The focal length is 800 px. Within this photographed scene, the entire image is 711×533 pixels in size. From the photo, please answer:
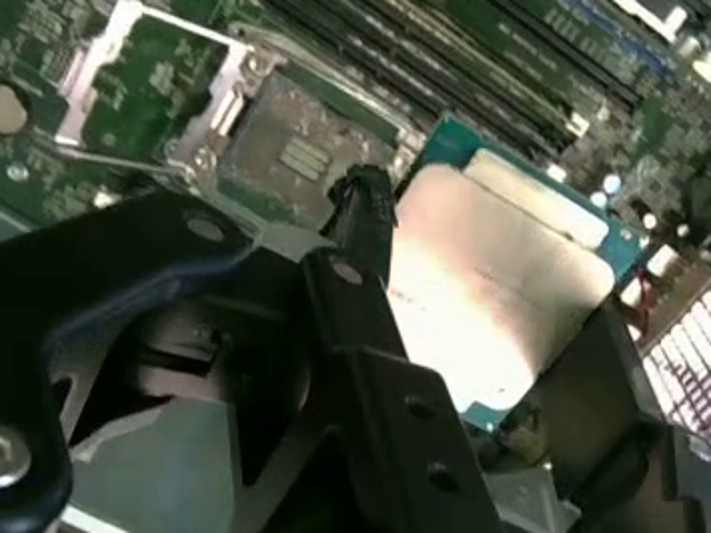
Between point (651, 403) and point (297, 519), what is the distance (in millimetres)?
73

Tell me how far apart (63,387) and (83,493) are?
0.593 ft

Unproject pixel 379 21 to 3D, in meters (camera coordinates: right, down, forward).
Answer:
(0.010, -0.095, 0.318)

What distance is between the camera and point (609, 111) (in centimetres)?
32.7

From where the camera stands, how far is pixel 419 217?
14.5cm

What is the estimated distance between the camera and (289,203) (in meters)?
0.350

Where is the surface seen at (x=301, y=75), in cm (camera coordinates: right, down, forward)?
(-2.1, -7.6, 33.0)

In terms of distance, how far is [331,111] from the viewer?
334 millimetres

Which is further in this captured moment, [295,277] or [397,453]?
[295,277]

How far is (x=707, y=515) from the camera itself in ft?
0.313

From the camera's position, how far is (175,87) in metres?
0.338

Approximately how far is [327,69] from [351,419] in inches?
10.22

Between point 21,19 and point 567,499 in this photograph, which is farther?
point 21,19

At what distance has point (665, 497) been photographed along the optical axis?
0.103 metres

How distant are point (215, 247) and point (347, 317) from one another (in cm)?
2.1

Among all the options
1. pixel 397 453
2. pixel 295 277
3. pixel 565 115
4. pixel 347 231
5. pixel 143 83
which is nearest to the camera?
pixel 397 453

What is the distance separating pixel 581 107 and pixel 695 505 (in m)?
0.254

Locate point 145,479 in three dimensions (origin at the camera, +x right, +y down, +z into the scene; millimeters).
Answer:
(-72, 74, 276)

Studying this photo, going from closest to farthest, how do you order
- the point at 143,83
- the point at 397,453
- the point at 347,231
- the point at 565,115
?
1. the point at 397,453
2. the point at 347,231
3. the point at 565,115
4. the point at 143,83

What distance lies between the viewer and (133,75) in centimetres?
33.7

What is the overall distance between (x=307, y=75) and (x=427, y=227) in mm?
199

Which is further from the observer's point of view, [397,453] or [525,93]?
[525,93]

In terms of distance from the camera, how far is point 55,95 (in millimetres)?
343
